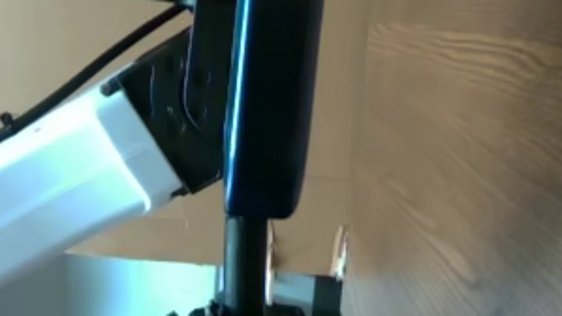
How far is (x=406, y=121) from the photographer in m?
0.62

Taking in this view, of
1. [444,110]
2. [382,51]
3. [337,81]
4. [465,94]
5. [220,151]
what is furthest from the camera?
[337,81]

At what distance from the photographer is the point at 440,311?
497mm

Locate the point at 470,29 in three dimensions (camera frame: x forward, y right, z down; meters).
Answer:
(0.452, 0.141, -0.096)

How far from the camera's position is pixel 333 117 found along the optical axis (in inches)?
33.13

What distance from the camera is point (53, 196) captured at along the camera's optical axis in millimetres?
262

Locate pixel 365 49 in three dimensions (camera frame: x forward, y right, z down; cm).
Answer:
(82.3, 11.4, -14.7)

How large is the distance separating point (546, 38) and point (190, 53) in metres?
0.21

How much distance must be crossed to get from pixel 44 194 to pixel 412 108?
16.21 inches

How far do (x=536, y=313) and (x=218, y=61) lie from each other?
0.23 meters

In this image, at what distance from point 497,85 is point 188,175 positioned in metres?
0.24

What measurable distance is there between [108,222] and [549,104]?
23.9 cm

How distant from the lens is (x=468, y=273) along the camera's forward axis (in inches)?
17.38

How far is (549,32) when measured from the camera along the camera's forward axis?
337 mm

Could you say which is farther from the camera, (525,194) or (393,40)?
(393,40)

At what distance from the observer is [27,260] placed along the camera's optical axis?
27.5 centimetres

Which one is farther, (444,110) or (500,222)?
(444,110)

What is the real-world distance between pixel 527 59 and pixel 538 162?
63 millimetres

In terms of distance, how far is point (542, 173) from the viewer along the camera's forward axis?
34.1 centimetres

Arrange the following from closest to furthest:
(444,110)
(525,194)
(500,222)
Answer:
1. (525,194)
2. (500,222)
3. (444,110)

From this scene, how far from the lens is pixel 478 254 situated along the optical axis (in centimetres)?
42.7

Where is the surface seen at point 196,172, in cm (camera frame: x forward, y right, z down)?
(24.9, -3.5, 0.5)

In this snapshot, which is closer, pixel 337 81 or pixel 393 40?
pixel 393 40
